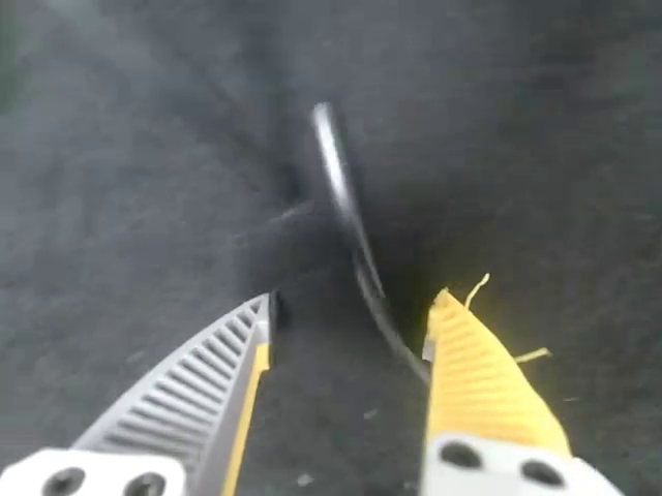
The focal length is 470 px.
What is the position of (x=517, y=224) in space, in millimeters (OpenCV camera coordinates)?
(47, -4, 111)

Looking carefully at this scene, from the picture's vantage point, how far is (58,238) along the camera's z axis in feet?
0.344

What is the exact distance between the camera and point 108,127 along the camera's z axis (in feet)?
0.313

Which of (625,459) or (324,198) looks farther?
(625,459)

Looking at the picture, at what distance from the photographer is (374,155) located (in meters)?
0.102

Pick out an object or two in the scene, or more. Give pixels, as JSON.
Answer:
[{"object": "cord", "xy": [348, 218]}]

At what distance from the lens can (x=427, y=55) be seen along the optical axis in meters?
0.095

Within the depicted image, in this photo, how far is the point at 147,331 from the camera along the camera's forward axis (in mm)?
117

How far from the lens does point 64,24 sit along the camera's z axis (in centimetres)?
8.7

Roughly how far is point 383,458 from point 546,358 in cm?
5.5

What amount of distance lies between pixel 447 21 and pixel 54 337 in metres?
0.115

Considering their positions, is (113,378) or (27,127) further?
(113,378)

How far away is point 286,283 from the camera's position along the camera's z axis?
113 mm

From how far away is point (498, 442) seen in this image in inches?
3.01

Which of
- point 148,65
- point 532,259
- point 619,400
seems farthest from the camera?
point 619,400

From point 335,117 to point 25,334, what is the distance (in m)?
0.091

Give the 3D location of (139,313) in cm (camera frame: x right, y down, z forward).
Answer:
(-4.3, 1.7, 11.4)

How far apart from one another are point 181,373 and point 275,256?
0.106ft
